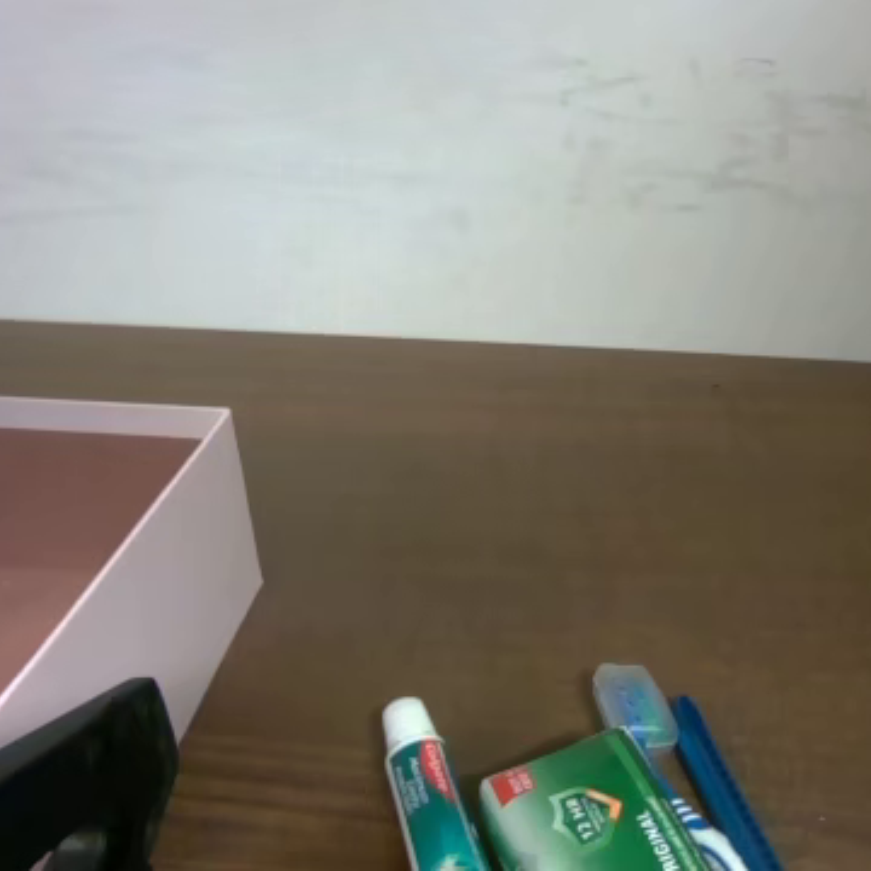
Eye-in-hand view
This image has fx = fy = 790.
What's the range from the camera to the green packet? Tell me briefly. About 24.1 centimetres from the camera.
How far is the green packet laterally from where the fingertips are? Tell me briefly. 0.7 centimetres to the right to line up with the green packet.
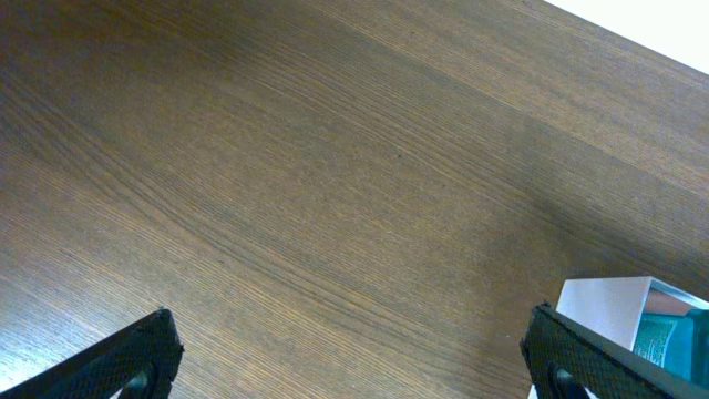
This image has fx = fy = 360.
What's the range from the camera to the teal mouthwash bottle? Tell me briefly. About 22.2 centimetres from the camera.
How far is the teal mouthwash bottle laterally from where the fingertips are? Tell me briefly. 19.9 centimetres to the right to line up with the teal mouthwash bottle.
